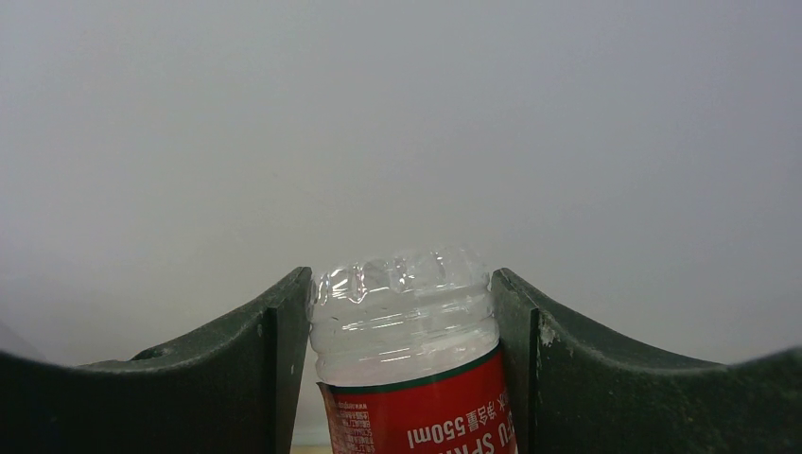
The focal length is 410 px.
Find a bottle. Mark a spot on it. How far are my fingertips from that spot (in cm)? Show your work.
Where the fingertips would meet: pixel (404, 276), depth ≈ 15.0 cm
Bottle: pixel (405, 328), depth ≈ 11.5 cm
Forward = object depth - fingertip depth = 11.5 - 15.0 = -3.5 cm
Right of the fingertips ≈ 0.1 cm
Down from the fingertips ≈ 1.1 cm
Straight-line distance = sqrt(forward^2 + right^2 + down^2) = sqrt((-3.5)^2 + 0.1^2 + 1.1^2) = 3.7 cm
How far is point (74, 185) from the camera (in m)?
0.456
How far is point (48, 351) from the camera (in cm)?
72.9
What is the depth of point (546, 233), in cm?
35.5
